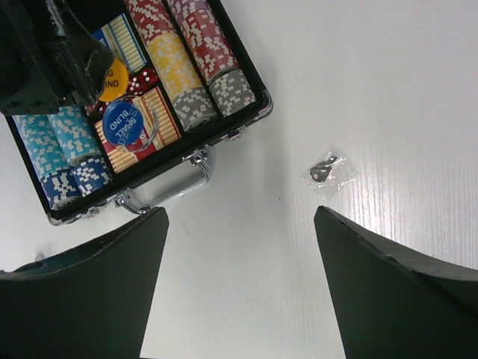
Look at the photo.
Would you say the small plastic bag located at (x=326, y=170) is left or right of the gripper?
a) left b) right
b)
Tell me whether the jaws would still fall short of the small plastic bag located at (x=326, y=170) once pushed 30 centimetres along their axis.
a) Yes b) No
b)
